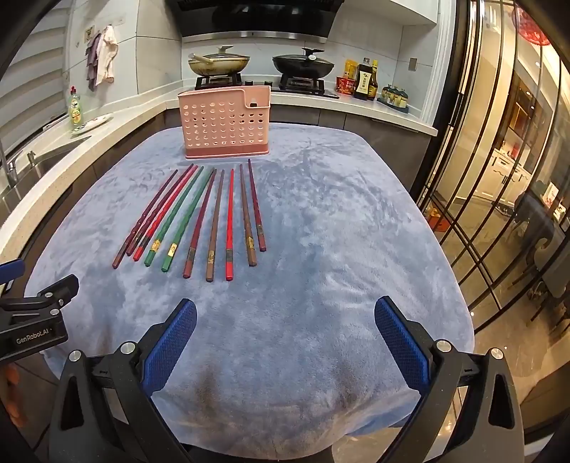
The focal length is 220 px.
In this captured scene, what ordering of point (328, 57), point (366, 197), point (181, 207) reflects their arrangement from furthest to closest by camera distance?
point (328, 57)
point (366, 197)
point (181, 207)

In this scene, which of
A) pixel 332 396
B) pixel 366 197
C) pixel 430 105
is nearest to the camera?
pixel 332 396

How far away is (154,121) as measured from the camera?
0.664 metres

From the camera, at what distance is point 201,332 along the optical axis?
0.592 feet

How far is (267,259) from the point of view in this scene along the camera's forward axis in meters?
0.247

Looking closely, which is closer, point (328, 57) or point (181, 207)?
point (181, 207)

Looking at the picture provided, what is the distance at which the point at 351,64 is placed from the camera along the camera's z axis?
104.1 centimetres

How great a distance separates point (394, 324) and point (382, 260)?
0.602ft

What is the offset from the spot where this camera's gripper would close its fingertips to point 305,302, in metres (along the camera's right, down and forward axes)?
(0.017, 0.026, 0.082)

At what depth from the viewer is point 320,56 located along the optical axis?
3.404ft

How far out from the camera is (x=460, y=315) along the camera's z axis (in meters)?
0.201

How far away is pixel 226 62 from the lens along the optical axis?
2.474 ft

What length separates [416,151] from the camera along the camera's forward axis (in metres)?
0.970

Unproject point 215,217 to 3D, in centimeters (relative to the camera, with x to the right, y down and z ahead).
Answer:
(-9.7, -3.0, 28.8)

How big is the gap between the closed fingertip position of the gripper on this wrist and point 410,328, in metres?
0.073

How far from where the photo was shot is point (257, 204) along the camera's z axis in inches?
12.46

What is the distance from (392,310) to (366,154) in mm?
497

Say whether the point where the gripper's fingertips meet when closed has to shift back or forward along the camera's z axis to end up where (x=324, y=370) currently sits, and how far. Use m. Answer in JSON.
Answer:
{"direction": "forward", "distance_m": 0.036}

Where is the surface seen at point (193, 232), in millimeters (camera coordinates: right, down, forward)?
(-121, -10, 270)

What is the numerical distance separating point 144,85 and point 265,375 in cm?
115.6

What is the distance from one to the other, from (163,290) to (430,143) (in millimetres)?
1296

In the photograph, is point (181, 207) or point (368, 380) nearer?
point (368, 380)

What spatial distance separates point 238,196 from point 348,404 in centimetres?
30.5

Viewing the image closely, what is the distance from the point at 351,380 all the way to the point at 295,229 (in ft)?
0.621

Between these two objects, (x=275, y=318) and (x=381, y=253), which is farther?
(x=381, y=253)

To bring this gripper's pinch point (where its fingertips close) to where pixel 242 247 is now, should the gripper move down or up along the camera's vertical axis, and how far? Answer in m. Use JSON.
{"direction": "up", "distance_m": 0.027}

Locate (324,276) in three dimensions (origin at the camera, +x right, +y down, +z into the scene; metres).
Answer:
(0.040, 0.040, 0.234)
